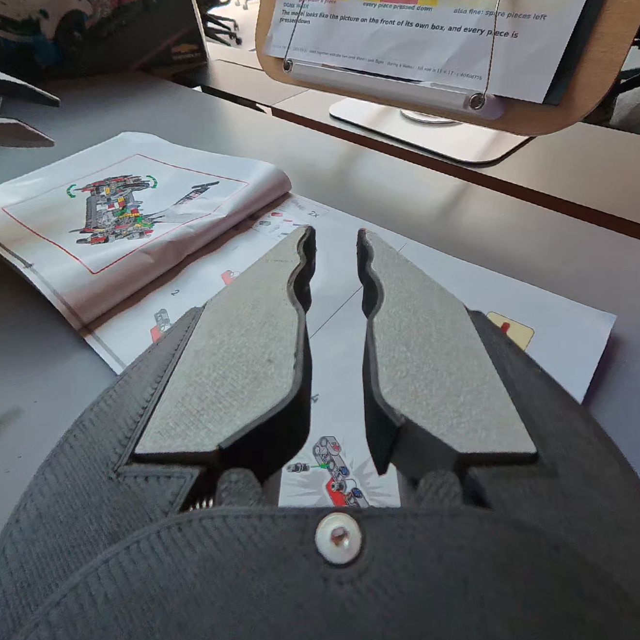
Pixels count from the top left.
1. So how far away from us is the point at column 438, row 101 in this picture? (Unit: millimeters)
277
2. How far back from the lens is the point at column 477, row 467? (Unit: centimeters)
6.5
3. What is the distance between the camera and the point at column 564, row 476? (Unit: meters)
0.063
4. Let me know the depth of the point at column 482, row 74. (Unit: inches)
10.4
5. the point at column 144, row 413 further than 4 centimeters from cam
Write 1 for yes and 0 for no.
1
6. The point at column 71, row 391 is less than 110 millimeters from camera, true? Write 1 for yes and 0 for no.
0
